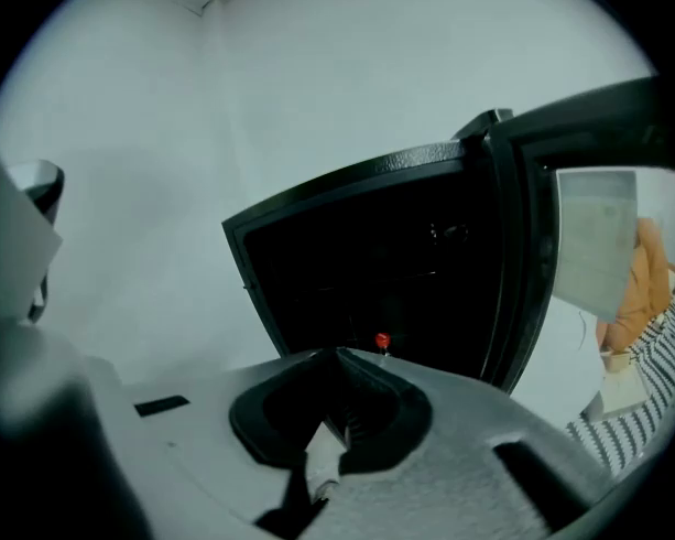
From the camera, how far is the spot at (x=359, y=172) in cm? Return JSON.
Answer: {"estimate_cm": 18.1}
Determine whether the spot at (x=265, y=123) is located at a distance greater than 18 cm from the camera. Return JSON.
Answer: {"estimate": true}
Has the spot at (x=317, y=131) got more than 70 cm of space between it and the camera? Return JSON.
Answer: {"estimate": false}
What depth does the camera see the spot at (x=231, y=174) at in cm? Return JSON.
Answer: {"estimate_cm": 51.3}
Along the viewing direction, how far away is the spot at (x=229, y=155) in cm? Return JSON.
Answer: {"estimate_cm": 49.2}
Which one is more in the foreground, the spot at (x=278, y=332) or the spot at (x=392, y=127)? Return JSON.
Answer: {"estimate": "spot at (x=278, y=332)"}
